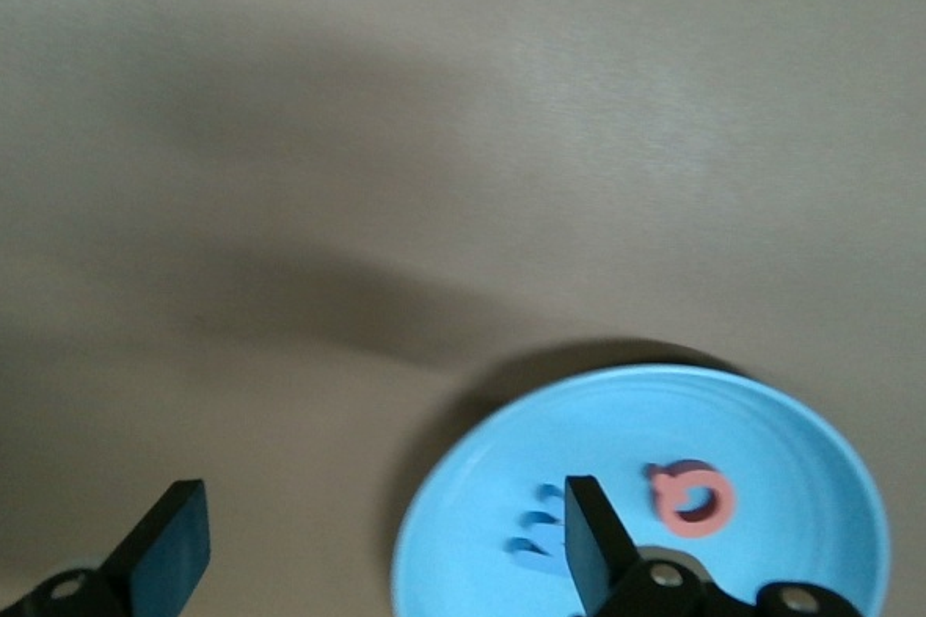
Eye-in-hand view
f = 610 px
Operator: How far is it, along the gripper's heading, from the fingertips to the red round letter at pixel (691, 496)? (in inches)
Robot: 3.4 in
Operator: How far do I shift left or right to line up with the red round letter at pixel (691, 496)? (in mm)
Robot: 124 mm right
